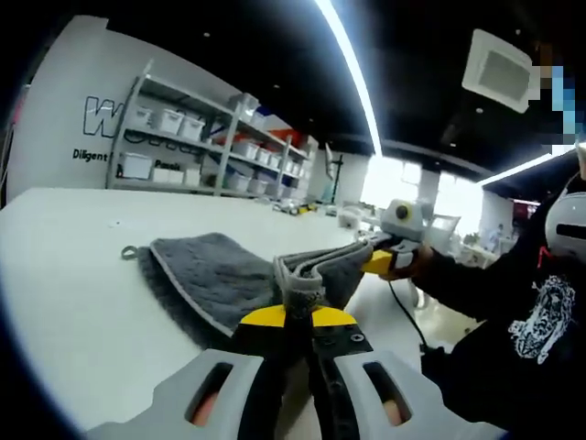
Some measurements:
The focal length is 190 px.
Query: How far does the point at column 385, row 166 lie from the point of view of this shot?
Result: Approx. 218.7 in.
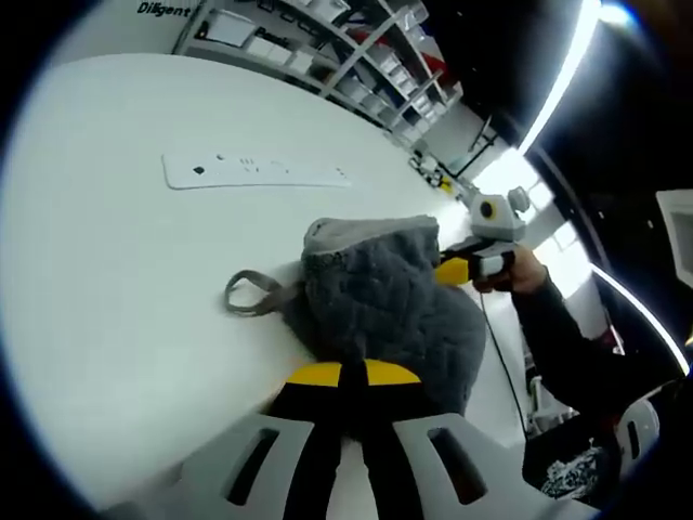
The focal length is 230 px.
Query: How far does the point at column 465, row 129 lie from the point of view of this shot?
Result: Approx. 180.6 in.
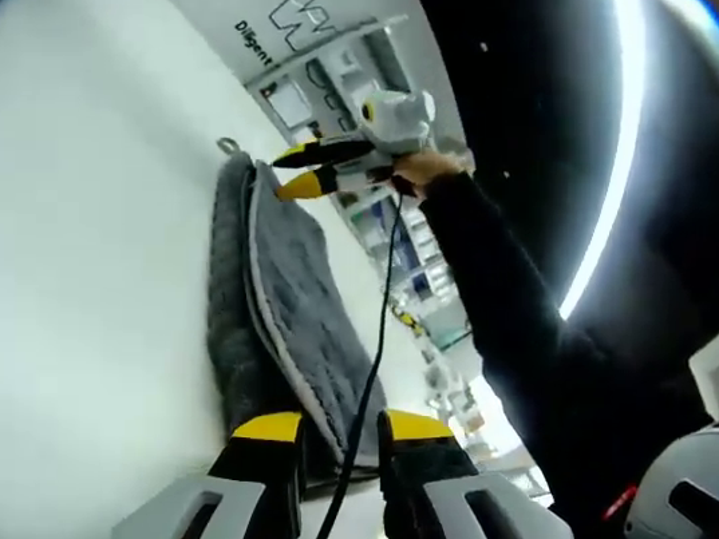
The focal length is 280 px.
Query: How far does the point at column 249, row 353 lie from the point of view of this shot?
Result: Approx. 4.9 in.
